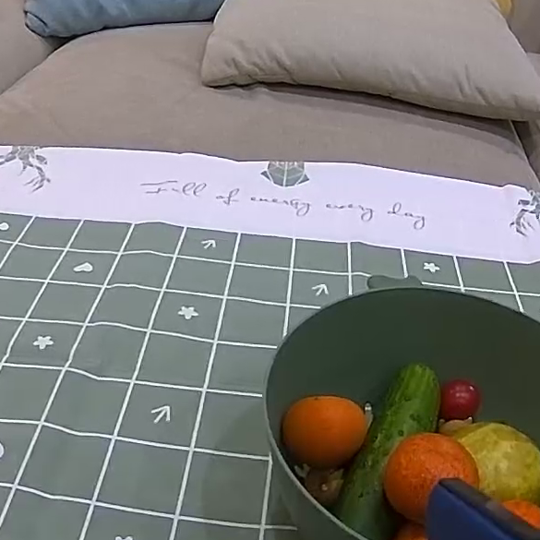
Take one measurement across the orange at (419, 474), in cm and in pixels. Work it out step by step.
Actual size ≈ 4.3 cm
Edge pixels: (387, 497), (463, 446)
Apparent size = sqrt((463 - 387)^2 + (497 - 446)^2) = 92 px
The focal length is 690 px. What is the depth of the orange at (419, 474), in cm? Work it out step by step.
Depth = focal length * actual size / apparent size = 690 * 4.3 / 92 = 32.2 cm
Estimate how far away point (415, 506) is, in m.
0.302
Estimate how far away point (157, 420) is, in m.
0.430
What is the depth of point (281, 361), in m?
0.361
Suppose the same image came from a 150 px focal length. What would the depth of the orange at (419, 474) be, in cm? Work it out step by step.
Depth = focal length * actual size / apparent size = 150 * 4.3 / 92 = 7.0 cm
